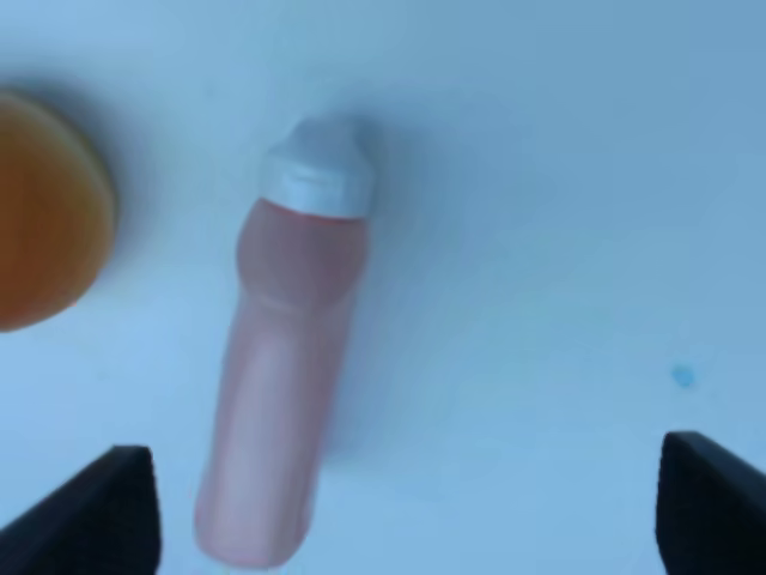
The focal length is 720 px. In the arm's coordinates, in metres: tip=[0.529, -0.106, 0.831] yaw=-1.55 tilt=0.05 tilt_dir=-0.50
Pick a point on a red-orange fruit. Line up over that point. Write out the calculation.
Red-orange fruit: pixel (42, 216)
Where the gripper would land: (388, 287)
Offset right in the image ≈ -0.079 m
Offset up in the image ≈ 0.031 m
Image right, in the arm's axes = (cos(yaw), sin(yaw)) = (cos(-1.55), sin(-1.55)) = (0.021, -1.000)
Image up, in the arm's axes = (-sin(yaw), cos(yaw)) = (1.000, 0.021)
Move = offset right · image right + offset up · image up = -0.079 · (0.021, -1.000) + 0.031 · (1.000, 0.021) = (0.029, 0.080) m
Target = tip + move = (0.529, -0.106) + (0.029, 0.080) = (0.558, -0.026) m
Length of the move = √(0.029² + 0.080²) = 0.085 m
Lined up to begin with (within 0.02 m)? 0.085 ≥ 0.02, so no
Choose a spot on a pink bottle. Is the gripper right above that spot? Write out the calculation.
Pink bottle: pixel (293, 383)
Where the gripper would land: (388, 287)
Offset right in the image ≈ -0.024 m
Offset up in the image ≈ -0.009 m
Image right, in the arm's axes = (cos(yaw), sin(yaw)) = (cos(-1.55), sin(-1.55)) = (0.021, -1.000)
Image up, in the arm's axes = (-sin(yaw), cos(yaw)) = (1.000, 0.021)
Move = offset right · image right + offset up · image up = -0.024 · (0.021, -1.000) + (-0.009) · (1.000, 0.021) = (-0.010, 0.024) m
Target = tip + move = (0.529, -0.106) + (-0.010, 0.024) = (0.519, -0.082) m
Length of the move = √((-0.010)² + 0.024²) = 0.026 m
Lined up (within 0.02 m)? 0.026 ≥ 0.02, so no
